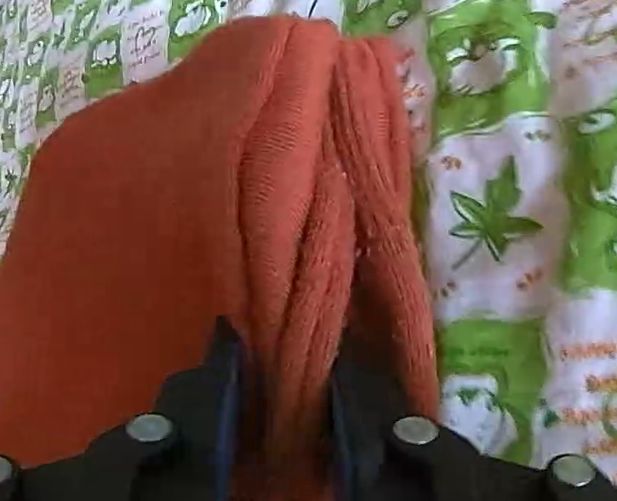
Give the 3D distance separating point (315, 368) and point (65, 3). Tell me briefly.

The distance separating point (315, 368) and point (65, 3) is roughly 374 mm.

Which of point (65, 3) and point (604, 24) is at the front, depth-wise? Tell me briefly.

Of point (65, 3) and point (604, 24), the lower depth value goes to point (604, 24).

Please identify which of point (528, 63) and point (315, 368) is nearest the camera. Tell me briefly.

Of point (528, 63) and point (315, 368), the lower depth value goes to point (315, 368).

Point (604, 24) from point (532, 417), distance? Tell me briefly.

A string stretched from point (604, 24) to point (532, 417) would measure 100 mm.

